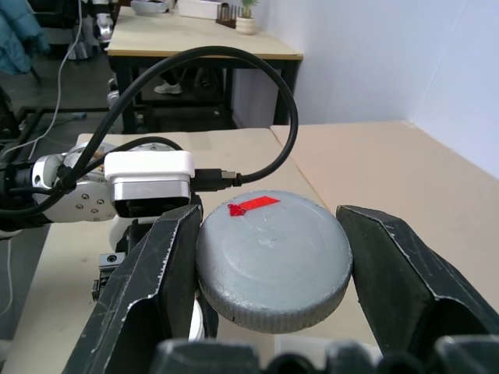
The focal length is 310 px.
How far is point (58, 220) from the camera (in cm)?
27.2
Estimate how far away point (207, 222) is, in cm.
9.7
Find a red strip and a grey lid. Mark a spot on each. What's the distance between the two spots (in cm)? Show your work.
Red strip: at (236, 209), depth ≈ 10.0 cm
Grey lid: at (274, 264), depth ≈ 8.3 cm
Offset across the image ≈ 1.7 cm
Depth offset = 10.0 − 8.3 = 1.7 cm
Straight-line distance = √(offset across the image² + depth offset²) = √(1.7² + 1.7²) = 2.4 cm
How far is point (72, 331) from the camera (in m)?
0.303
